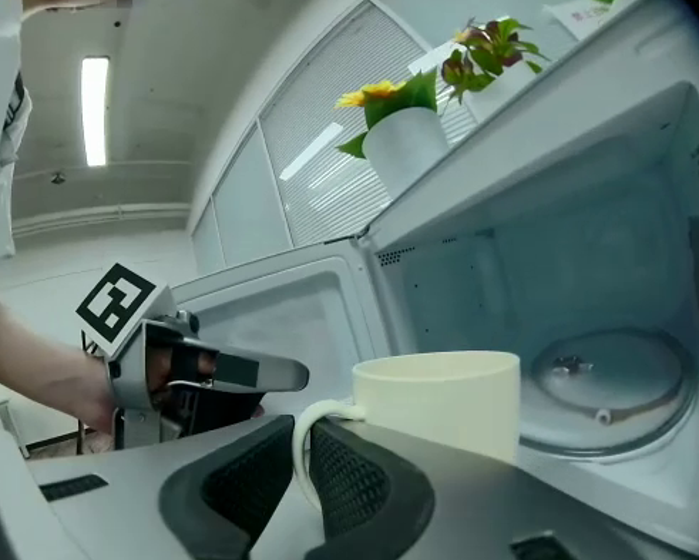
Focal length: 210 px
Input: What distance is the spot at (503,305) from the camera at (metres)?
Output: 0.349m
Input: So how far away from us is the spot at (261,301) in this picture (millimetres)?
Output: 233mm
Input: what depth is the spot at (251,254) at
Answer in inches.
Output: 63.8in
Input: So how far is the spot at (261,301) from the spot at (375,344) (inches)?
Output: 5.8in
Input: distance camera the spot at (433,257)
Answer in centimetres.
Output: 31.0cm
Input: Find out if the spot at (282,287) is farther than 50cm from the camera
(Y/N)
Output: N
